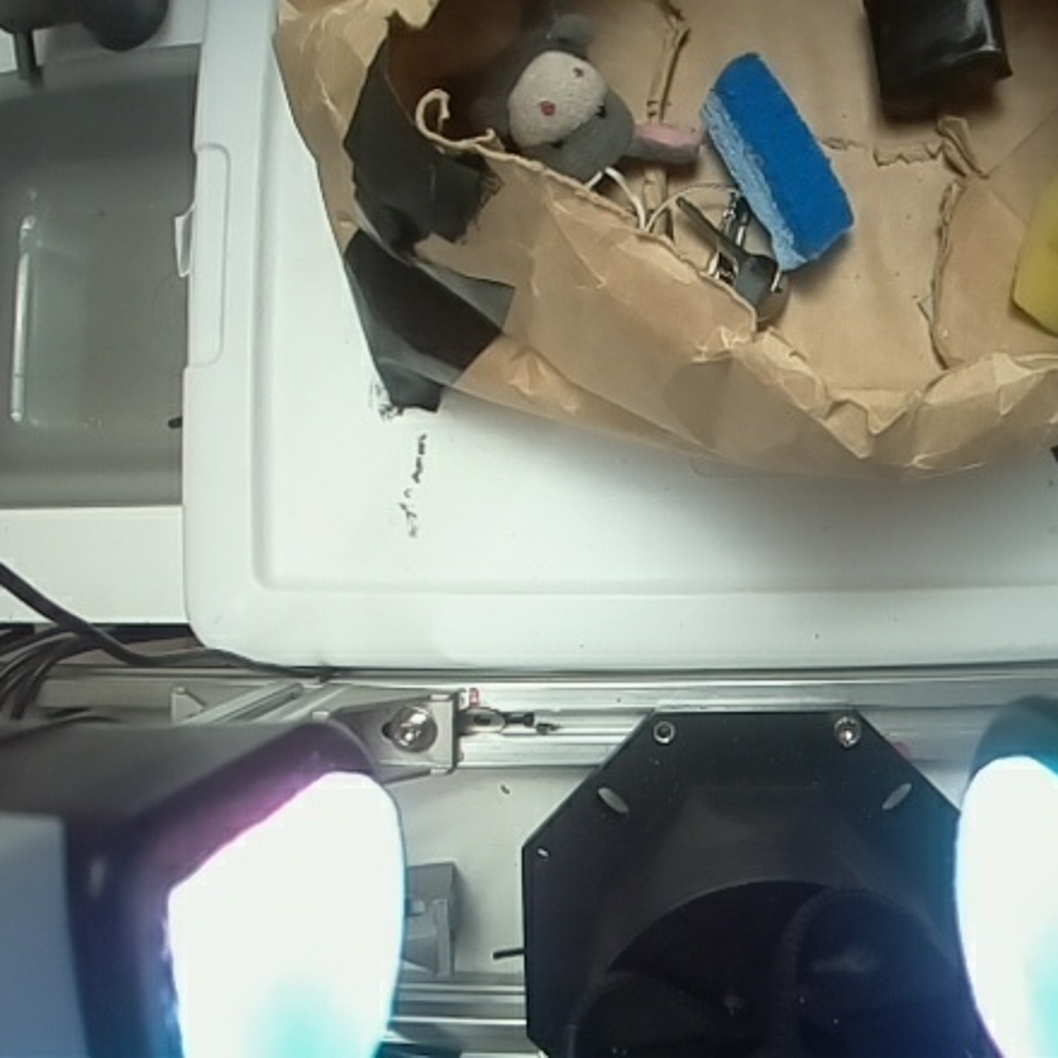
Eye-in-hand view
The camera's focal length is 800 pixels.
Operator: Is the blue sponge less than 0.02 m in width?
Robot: No.
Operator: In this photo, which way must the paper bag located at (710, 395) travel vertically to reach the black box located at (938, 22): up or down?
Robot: up
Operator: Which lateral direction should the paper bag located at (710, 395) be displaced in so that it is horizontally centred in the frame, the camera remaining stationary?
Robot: left
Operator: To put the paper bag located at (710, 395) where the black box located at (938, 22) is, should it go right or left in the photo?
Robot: right
